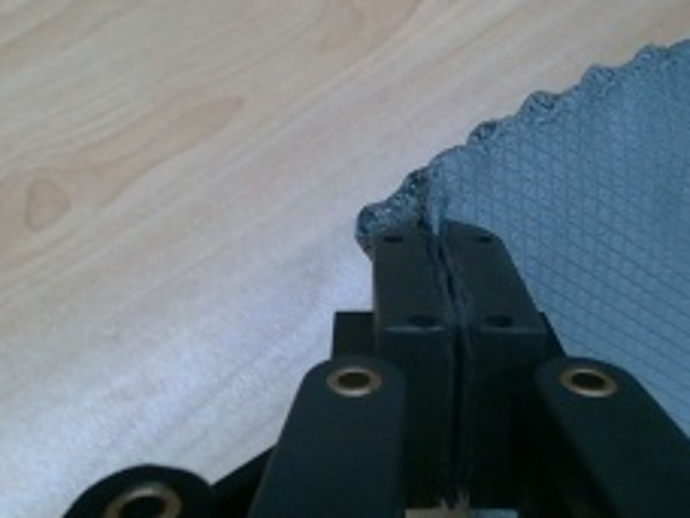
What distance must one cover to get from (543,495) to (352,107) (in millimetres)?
133

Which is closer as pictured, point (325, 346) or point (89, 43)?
point (325, 346)

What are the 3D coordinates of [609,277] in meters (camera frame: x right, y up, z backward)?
(0.052, -0.004, -0.127)

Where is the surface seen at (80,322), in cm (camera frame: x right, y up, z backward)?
(-6.2, -1.5, -15.5)

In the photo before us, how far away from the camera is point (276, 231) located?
0.165 metres

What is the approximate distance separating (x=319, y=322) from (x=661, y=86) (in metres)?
0.089

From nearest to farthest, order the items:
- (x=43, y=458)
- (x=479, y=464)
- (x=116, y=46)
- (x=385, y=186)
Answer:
(x=479, y=464) < (x=43, y=458) < (x=385, y=186) < (x=116, y=46)

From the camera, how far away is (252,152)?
17.6 cm

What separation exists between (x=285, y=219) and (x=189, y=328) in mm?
36

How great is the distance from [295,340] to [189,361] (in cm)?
2.4

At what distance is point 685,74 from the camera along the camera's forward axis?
125 mm

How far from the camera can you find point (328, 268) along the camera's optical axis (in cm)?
16.1

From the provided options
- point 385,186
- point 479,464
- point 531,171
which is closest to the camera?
point 479,464

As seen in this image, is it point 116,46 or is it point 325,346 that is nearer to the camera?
point 325,346

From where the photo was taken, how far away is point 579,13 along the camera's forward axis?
0.199m

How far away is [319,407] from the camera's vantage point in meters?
0.067

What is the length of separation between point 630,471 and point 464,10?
0.566 feet

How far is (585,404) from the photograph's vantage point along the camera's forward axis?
65mm

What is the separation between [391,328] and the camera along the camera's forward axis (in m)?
0.077

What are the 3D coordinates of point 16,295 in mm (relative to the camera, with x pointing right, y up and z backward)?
(-78, -9, -158)

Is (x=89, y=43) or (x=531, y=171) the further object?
(x=89, y=43)

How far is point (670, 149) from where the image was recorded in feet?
0.421

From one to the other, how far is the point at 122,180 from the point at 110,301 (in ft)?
0.112
